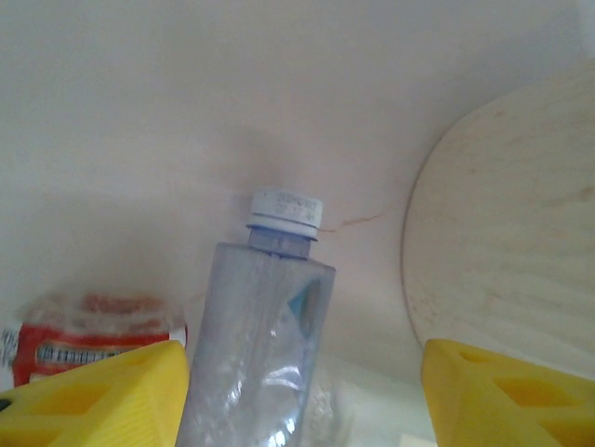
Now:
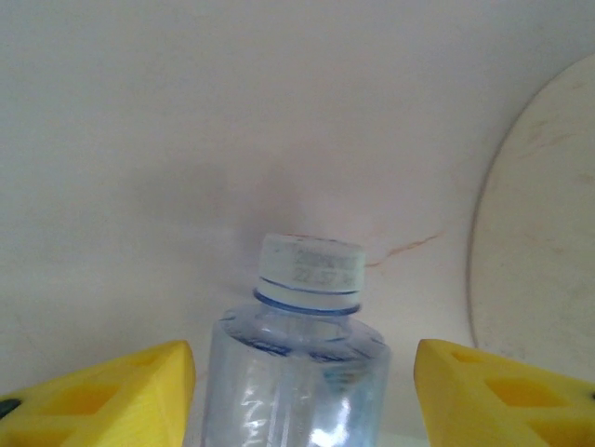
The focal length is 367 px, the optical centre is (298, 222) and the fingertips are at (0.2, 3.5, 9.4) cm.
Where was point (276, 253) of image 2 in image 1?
[264, 195]
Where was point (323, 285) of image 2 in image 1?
[294, 216]
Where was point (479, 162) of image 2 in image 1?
[413, 165]
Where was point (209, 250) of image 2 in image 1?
[215, 202]
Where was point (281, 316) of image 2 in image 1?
[264, 237]
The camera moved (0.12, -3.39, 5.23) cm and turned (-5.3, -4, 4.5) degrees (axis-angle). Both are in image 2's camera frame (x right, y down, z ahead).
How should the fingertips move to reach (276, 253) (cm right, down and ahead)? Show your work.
Same point in image 1: (264, 195)
Lens distortion: small
With the camera's turn undone = (264, 195) rotated by (5.3, 4, -4.5) degrees = (286, 163)
Disparity in y = 163 − 253 = -90 px
Pixels from centre = 163 − 222 = -59 px
Depth = (focal length × move down − pixels from centre × move ahead) / disparity = (367 × (-3.39) − (-59) × 5.23) / (-90) = (-1244.13 − (-308.57)) / (-90) = -935.56 / (-90) = 10.4 cm
Right of the camera = (x − centre x) × depth / focal length = (276 − 298) × 10.4 / 367 = -0.6 cm
Down from the camera = (y − centre y) × depth / focal length = (253 − 222) × 10.4 / 367 = 0.9 cm
Offset = (right, down, depth) − fingertips = (-0.6, 0.9, 10.4) − (0.2, 3.5, 9.4) = (-0.8, -2.6, 1.0) cm
Would closing now pinch that exact spot? no
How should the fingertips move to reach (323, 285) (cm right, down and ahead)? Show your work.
Same point in image 1: (294, 216)
Lens distortion: small
With the camera's turn undone = (294, 216) rotated by (5.3, 4, -4.5) degrees = (318, 181)
Disparity in y = 181 − 285 = -104 px
Pixels from centre = 181 − 222 = -41 px
Depth = (focal length × move down − pixels from centre × move ahead) / disparity = (367 × (-3.39) − (-41) × 5.23) / (-104) = (-1244.13 − (-214.43)) / (-104) = -1029.7 / (-104) = 9.9 cm
Right of the camera = (x − centre x) × depth / focal length = (323 − 298) × 9.9 / 367 = 0.7 cm
Down from the camera = (y − centre y) × depth / focal length = (285 − 222) × 9.9 / 367 = 1.7 cm
Offset = (right, down, depth) − fingertips = (0.7, 1.7, 9.9) − (0.2, 3.5, 9.4) = (0.5, -1.8, 0.5) cm
Would closing now pinch that exact spot? maybe
